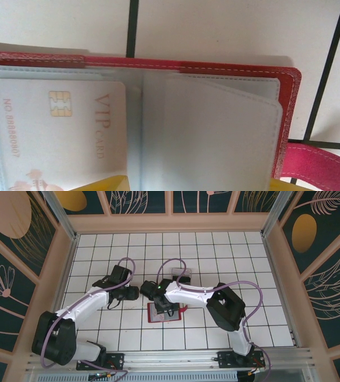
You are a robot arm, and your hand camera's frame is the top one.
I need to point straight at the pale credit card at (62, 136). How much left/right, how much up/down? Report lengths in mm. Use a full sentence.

Before approaching the pale credit card at (62, 136), the arm must first move 55 millimeters to the left and 15 millimeters up.

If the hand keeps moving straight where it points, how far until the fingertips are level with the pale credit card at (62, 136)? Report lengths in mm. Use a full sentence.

In the gripper's forward direction, the gap from the tips to the pale credit card at (62, 136) measures 15 millimeters.

